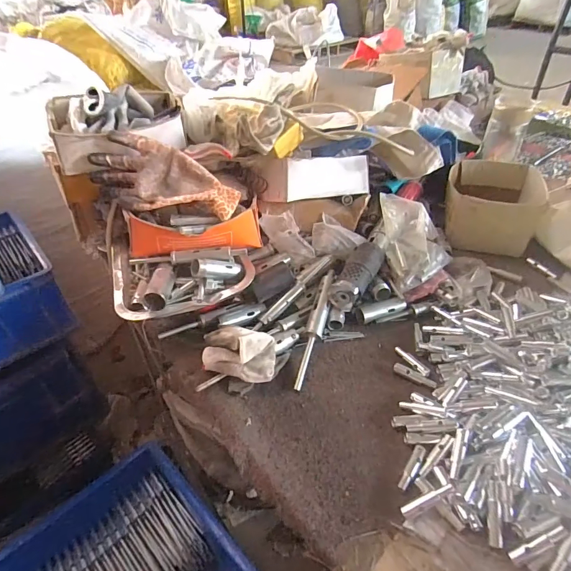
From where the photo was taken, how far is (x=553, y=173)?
2.593 feet

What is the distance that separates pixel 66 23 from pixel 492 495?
9.082 ft

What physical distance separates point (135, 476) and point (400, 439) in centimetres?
42.3

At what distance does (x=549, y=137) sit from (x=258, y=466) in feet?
3.718

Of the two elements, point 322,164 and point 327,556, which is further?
point 322,164

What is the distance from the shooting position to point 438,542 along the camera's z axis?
0.337 meters

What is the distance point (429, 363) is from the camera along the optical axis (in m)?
0.485

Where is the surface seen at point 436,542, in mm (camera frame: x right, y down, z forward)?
(130, 221, 337)

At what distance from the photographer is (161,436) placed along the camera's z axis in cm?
95.4

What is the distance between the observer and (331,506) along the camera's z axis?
358 millimetres

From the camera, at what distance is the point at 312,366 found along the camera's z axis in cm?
48.4

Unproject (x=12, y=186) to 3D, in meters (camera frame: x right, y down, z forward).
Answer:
(-0.660, -0.239, 0.946)

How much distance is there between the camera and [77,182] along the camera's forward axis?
0.603 meters

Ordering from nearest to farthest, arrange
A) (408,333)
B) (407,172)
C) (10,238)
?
(408,333)
(407,172)
(10,238)

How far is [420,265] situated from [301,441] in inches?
11.77

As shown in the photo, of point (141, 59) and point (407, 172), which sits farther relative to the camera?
point (141, 59)

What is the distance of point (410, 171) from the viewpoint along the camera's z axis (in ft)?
2.174

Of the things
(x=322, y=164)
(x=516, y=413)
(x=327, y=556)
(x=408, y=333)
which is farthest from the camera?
(x=322, y=164)

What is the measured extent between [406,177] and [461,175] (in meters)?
0.140

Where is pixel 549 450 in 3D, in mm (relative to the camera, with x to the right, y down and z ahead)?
(244, 152, 362)

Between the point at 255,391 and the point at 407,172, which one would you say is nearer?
the point at 255,391

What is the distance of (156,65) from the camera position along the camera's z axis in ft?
7.160

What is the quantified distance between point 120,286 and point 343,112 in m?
0.442
